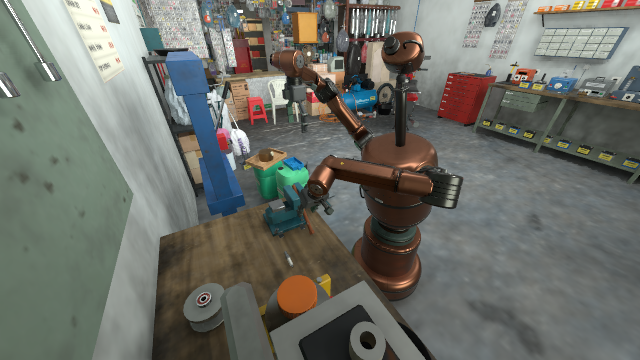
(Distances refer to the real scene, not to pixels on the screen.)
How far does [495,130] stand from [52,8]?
16.457 ft

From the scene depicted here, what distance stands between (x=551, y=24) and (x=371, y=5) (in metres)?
3.34

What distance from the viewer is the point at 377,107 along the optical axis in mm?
5155

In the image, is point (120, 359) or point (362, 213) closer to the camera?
point (120, 359)

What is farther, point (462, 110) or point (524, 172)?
point (462, 110)

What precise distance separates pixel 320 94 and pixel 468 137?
392.9 cm

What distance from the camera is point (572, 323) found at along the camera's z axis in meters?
1.46

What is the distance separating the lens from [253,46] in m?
9.24

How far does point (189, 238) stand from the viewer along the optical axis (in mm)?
973

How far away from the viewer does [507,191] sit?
2.67 metres

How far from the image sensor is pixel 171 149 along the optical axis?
2.00 metres

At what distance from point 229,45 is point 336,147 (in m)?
3.85

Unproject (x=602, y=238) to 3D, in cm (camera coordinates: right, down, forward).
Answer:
(258.1, 53.4, 205.4)

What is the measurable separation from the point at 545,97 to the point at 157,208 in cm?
492.4

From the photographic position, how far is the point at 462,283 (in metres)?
1.70

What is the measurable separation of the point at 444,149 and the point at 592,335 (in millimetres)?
2688

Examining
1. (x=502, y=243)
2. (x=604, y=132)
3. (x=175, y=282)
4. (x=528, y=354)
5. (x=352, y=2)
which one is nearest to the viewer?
(x=175, y=282)

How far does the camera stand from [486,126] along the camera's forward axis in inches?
159.06

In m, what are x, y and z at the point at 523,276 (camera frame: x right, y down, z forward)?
(1.580, 0.749, 1.745)

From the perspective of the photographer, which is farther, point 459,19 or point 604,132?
point 459,19

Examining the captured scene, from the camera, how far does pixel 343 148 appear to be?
12.161ft

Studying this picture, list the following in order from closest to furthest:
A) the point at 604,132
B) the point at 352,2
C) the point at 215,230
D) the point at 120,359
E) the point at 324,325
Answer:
the point at 324,325 → the point at 120,359 → the point at 215,230 → the point at 604,132 → the point at 352,2

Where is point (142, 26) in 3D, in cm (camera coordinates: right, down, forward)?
(-203.2, -175.7, 257.3)
